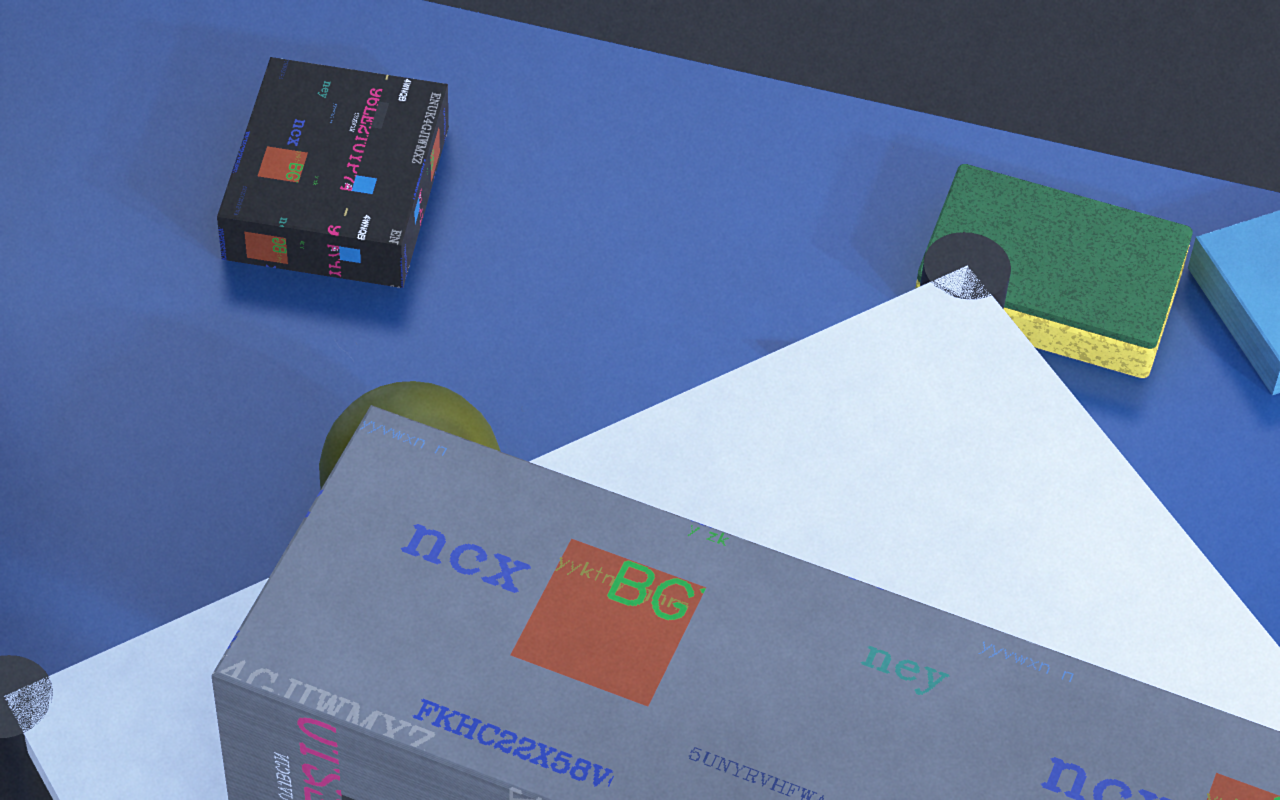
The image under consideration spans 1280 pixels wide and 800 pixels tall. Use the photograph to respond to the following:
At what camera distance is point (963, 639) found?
2.010 ft

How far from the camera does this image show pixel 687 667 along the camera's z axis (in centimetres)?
60.7

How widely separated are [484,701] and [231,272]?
69.3 centimetres

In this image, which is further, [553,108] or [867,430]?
[553,108]

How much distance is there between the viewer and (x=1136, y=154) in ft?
7.153

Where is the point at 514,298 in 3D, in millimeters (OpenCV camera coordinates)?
(-49, -40, 1269)

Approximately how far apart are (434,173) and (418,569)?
0.697 metres

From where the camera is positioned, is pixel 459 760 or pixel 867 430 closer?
pixel 459 760

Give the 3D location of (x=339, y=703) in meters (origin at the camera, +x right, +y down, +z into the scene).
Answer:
(-0.056, 0.056, 0.600)

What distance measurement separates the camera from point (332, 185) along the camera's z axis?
126.5 centimetres

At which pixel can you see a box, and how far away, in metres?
(334, 172), 1.269 metres

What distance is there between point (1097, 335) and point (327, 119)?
314 millimetres

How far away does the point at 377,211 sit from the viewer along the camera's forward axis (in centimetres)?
125.8

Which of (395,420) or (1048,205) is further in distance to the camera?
(1048,205)

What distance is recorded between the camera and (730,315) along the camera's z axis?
1.268 metres

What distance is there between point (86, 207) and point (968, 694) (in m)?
0.752

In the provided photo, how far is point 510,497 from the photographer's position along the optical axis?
2.064 ft

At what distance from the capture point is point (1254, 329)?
124.9 cm
